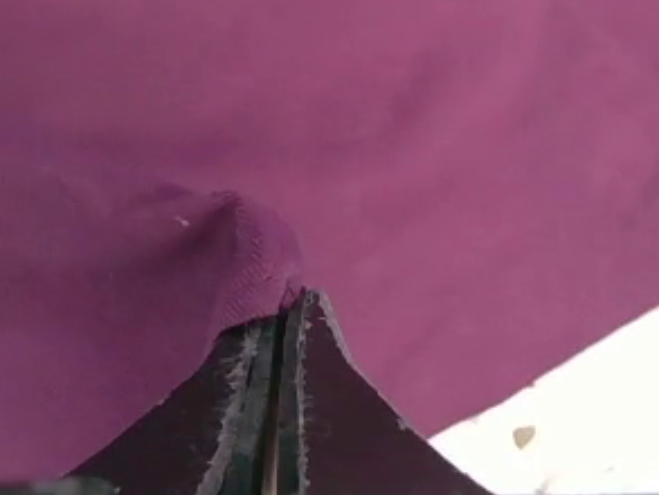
Operator: Between the surface at (289, 25) and the surface at (289, 322), which is nearer the lens?
Robot: The surface at (289, 322)
Operator: Guess how far the surface at (187, 115) is from the lens. (in mm) No need to be exact.
Robot: About 297 millimeters
Operator: For this image, is the surface at (547, 68) less than 800 millimeters away from the camera? Return a boolean.
Robot: True
Operator: Who's closer to the camera, the surface at (381, 66) or the surface at (567, 129)?
Robot: The surface at (381, 66)
Operator: Report the depth value at the surface at (455, 61). (in mm) No need to be exact.
Robot: About 343 millimeters
Operator: What is the distance between the surface at (455, 61) and the surface at (289, 322), measured point to point (mm)? No need to be exact.
Robot: About 238 millimeters
